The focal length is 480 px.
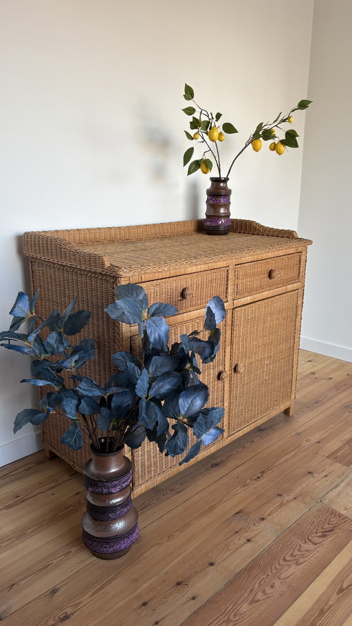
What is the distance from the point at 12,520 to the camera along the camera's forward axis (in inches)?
58.4

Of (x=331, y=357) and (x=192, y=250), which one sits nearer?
(x=192, y=250)

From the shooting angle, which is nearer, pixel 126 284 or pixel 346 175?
pixel 126 284

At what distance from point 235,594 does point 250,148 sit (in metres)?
2.01

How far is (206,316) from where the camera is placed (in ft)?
4.33

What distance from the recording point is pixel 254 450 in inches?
74.8

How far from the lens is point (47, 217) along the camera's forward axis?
5.57 ft

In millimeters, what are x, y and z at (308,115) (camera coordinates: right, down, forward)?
(776, -1159, 2791)

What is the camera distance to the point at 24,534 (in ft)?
4.69

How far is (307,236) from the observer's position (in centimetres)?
295

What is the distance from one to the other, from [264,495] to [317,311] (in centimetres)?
158

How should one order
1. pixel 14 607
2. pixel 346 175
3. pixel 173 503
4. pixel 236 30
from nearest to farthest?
pixel 14 607 < pixel 173 503 < pixel 236 30 < pixel 346 175

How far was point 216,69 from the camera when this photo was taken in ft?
7.14

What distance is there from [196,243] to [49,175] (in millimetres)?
594

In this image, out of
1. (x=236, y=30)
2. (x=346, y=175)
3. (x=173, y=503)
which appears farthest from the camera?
(x=346, y=175)

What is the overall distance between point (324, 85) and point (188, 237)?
140 centimetres

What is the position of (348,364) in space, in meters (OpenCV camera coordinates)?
(1.02, 0.30, 2.82)

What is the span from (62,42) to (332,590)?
6.11ft

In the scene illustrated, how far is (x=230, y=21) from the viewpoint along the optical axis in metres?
2.19

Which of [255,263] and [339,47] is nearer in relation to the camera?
[255,263]

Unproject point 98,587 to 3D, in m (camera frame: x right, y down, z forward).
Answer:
(-0.20, 0.72, 1.25)

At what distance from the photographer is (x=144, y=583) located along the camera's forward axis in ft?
4.16

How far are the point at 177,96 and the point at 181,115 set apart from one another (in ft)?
0.25
